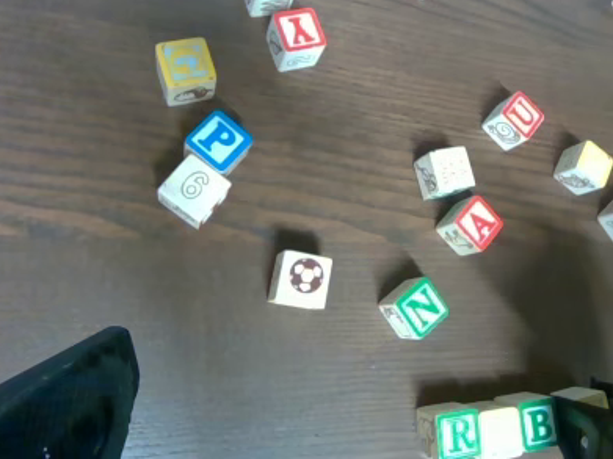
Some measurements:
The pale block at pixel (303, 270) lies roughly 21.5 centimetres from the fingertips.
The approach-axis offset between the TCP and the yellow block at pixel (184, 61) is 24.0 centimetres.
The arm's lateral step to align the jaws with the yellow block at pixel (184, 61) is 11.9 centimetres left.
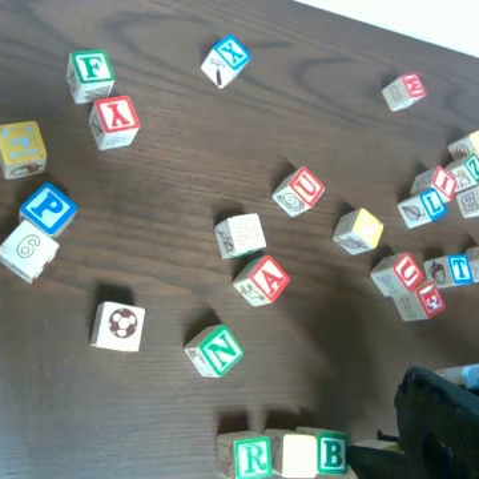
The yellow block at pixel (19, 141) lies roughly 26.8 centimetres from the fingertips.
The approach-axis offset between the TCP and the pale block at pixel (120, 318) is 17.8 centimetres.
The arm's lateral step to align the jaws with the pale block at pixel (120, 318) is 4.5 centimetres left.
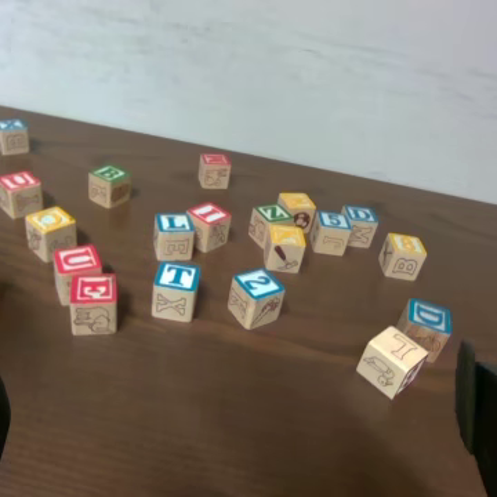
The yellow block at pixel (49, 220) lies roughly 30.3 centimetres from the fingertips.
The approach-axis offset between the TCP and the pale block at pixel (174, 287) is 19.8 centimetres.
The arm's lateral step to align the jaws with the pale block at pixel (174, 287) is 3.8 centimetres left.
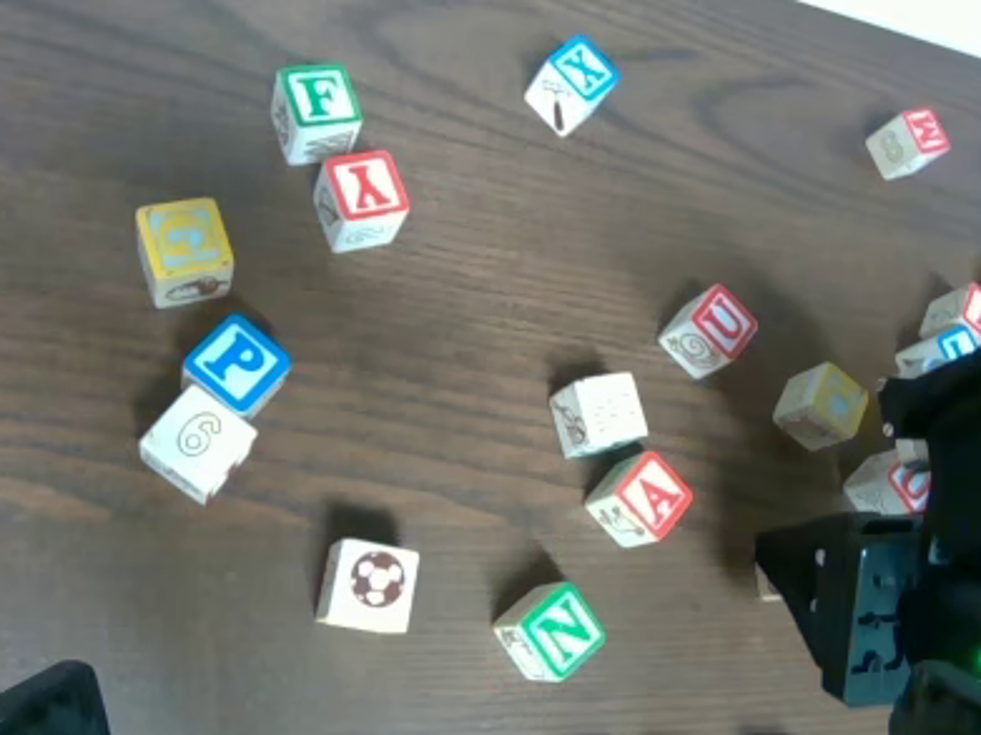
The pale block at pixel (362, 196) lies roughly 28.6 centimetres from the fingertips.
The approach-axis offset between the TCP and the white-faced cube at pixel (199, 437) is 19.1 centimetres.
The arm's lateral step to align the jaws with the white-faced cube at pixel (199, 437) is 10.6 centimetres left.
